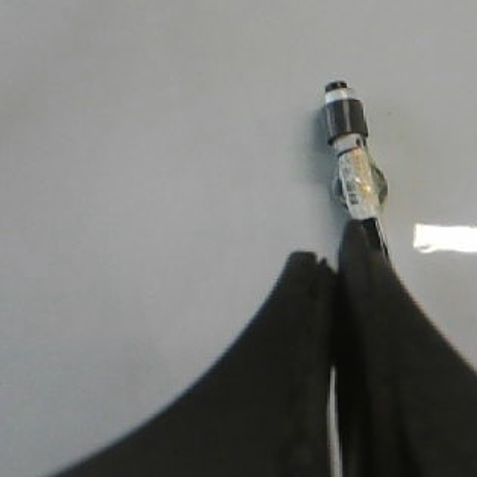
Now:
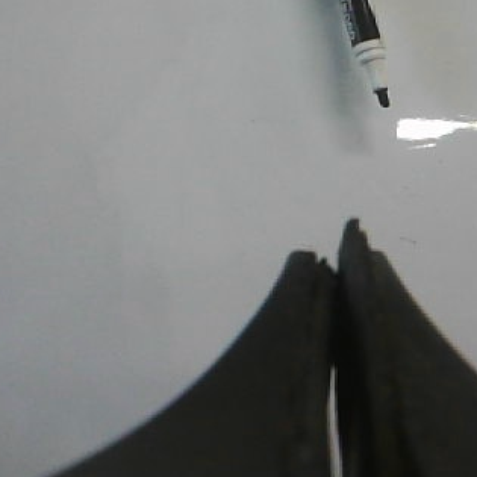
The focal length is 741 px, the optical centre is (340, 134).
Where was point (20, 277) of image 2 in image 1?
out of view
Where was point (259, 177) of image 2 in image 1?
hidden
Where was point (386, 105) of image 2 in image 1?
hidden
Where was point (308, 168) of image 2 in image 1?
hidden
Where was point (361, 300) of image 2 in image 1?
on the gripper
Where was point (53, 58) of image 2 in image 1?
[107, 272]
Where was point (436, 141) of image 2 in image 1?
hidden
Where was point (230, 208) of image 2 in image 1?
hidden
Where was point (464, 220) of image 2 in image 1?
hidden
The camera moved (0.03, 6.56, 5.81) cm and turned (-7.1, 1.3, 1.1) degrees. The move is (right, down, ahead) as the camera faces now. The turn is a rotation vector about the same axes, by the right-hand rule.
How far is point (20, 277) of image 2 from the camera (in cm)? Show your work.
Match in image 1: out of view, so can't triangulate
Depth ≈ 36.5 cm
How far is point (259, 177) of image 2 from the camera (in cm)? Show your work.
Match in image 1: hidden, so can't triangulate
Depth ≈ 36.3 cm
